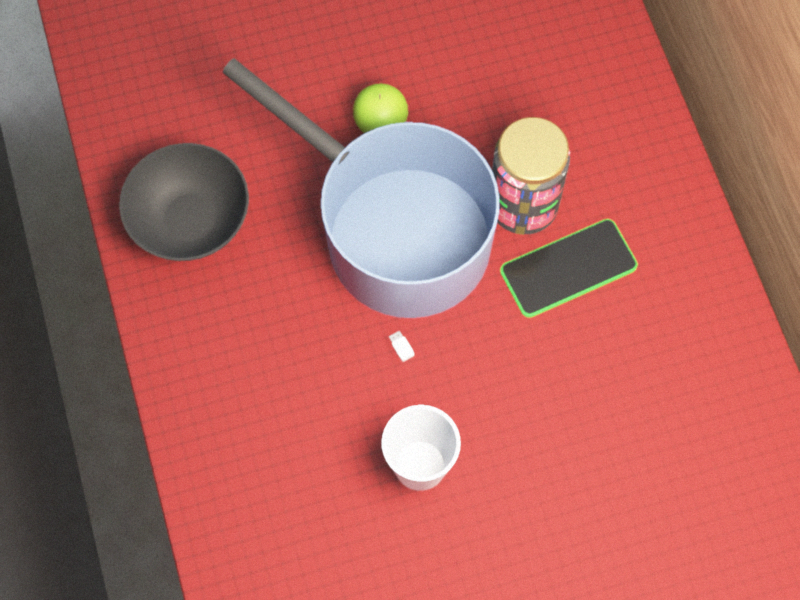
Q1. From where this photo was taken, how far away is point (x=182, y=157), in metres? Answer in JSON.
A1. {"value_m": 1.73}

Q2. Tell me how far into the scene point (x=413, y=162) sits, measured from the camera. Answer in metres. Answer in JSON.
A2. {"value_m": 1.74}

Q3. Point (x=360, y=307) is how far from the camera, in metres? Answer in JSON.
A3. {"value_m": 1.70}

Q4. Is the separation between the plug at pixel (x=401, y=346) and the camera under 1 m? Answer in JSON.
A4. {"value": false}

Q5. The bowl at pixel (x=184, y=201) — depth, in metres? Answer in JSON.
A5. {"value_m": 1.75}

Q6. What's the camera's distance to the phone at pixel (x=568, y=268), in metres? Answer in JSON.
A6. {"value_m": 1.71}

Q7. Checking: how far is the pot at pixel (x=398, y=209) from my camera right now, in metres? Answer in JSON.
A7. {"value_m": 1.74}

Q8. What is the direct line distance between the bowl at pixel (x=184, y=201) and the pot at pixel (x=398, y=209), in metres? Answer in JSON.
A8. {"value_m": 0.26}

